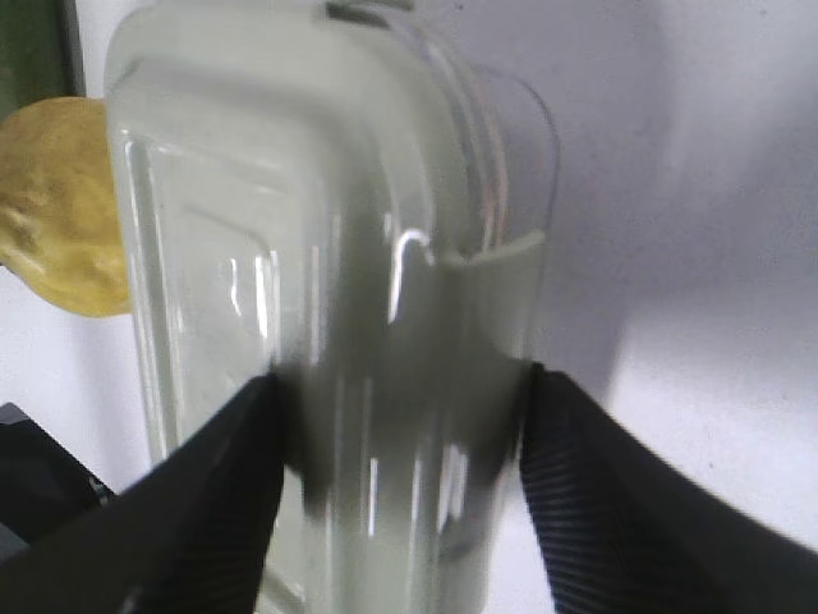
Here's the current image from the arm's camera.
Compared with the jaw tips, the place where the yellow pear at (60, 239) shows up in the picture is higher.
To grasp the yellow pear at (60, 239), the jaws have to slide left.
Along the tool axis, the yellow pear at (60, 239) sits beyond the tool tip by 8 cm.
